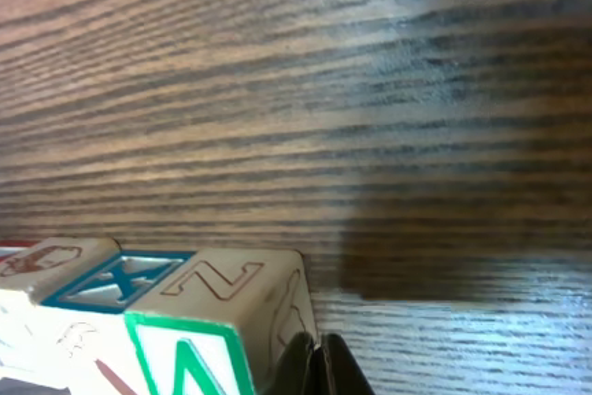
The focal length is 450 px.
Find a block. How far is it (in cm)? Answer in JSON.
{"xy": [214, 321], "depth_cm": 8.6}
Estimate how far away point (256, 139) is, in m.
0.102
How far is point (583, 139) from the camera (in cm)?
7.8
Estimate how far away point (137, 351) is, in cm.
9.7
